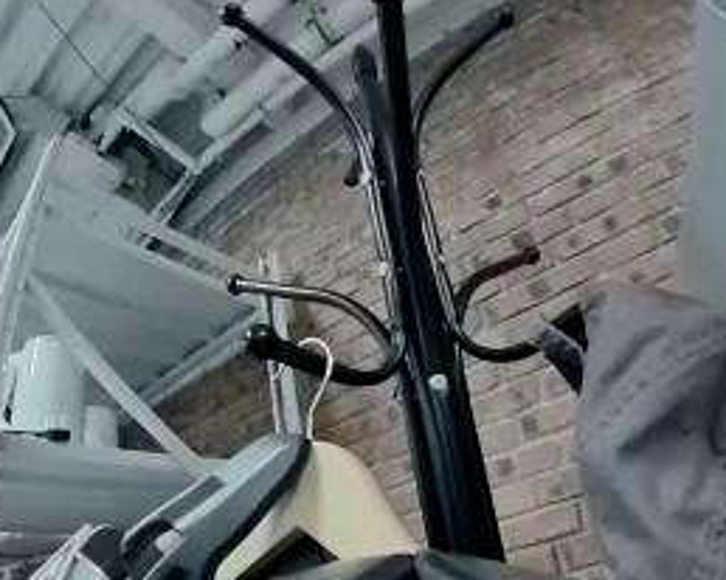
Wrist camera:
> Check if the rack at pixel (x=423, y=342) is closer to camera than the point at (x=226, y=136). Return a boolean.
True
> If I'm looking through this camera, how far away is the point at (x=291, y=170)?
Its depth is about 148.2 cm.
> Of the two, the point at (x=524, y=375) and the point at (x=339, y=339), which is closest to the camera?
The point at (x=524, y=375) is closer.
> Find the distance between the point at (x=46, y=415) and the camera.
It's about 70.2 cm away.
